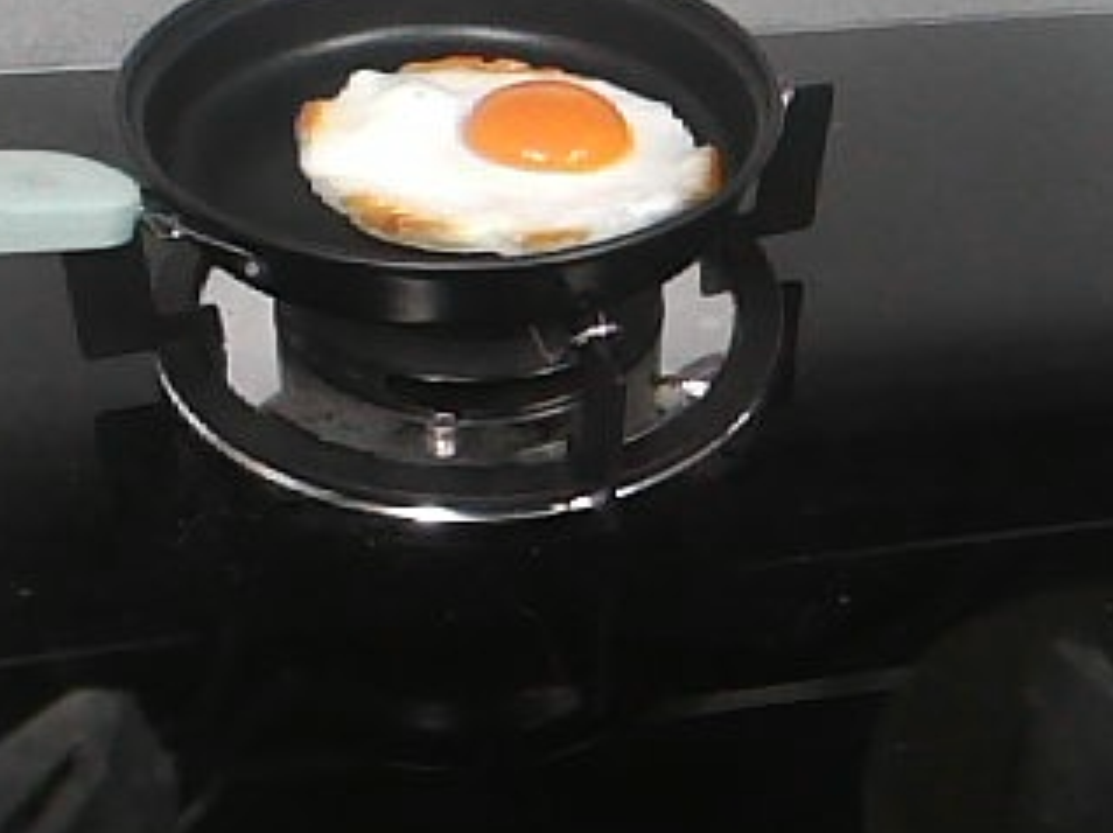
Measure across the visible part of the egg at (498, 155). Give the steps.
Physical size: about 10.6 cm
Edge pixels: (299, 155), (715, 155)
Size in pixels = 715 - 299 = 416 px
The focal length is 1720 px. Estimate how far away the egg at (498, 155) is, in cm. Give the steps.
Depth = focal length * physical size / size in pixels = 1720 * 10.6 / 416 = 43.8 cm
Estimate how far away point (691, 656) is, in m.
0.404
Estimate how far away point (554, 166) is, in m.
0.434
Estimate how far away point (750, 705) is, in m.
0.393
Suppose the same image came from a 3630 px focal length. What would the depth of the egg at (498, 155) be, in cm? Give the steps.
Depth = focal length * physical size / size in pixels = 3630 * 10.6 / 416 = 92.5 cm
